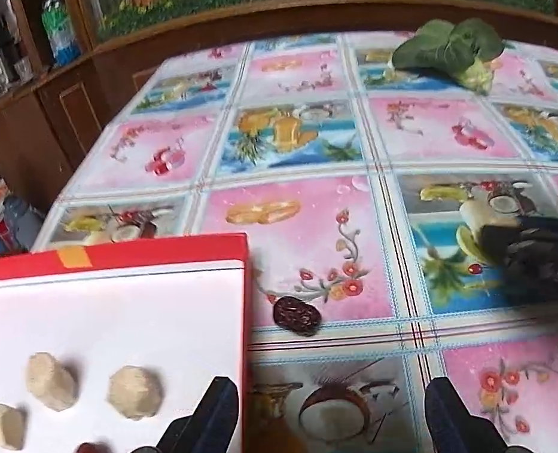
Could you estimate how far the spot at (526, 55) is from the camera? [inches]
17.4in.

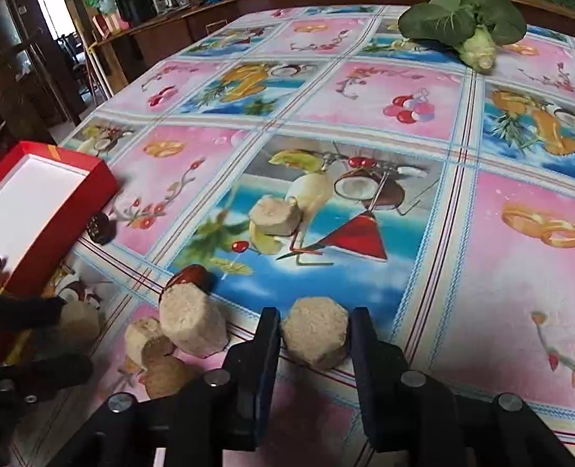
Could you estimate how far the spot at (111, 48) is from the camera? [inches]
62.1in.

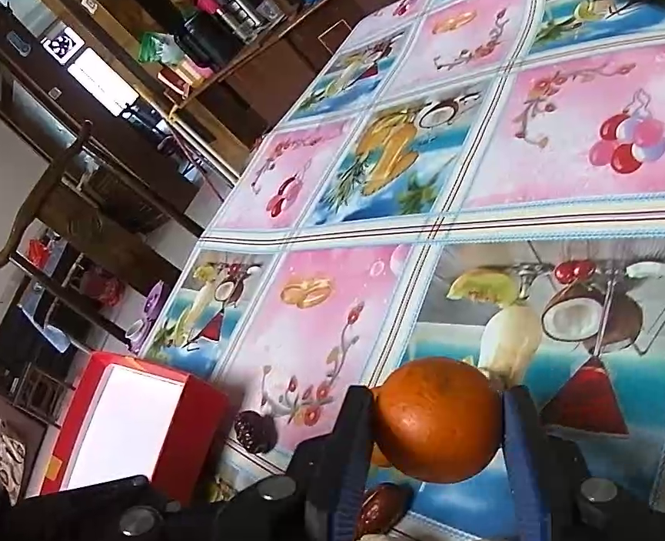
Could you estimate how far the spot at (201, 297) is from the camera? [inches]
16.0in.

